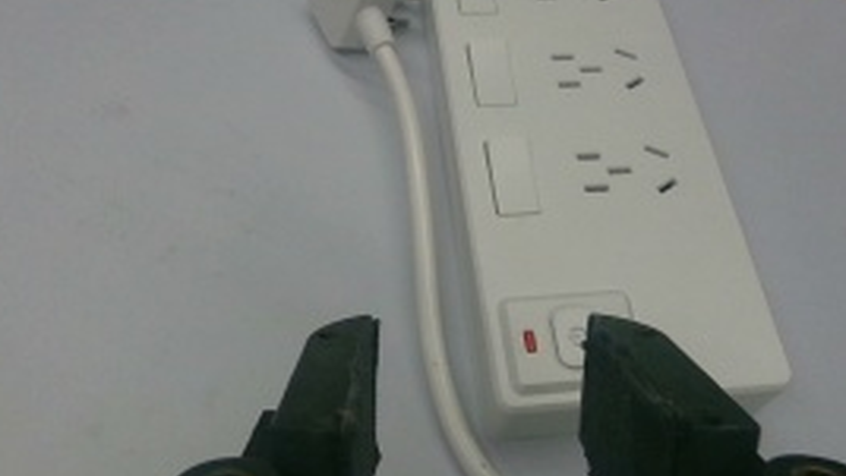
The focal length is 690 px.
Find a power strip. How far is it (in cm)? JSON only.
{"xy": [598, 228], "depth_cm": 20.9}
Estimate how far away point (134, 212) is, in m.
0.236
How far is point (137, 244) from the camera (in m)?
0.230
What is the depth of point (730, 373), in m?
0.190
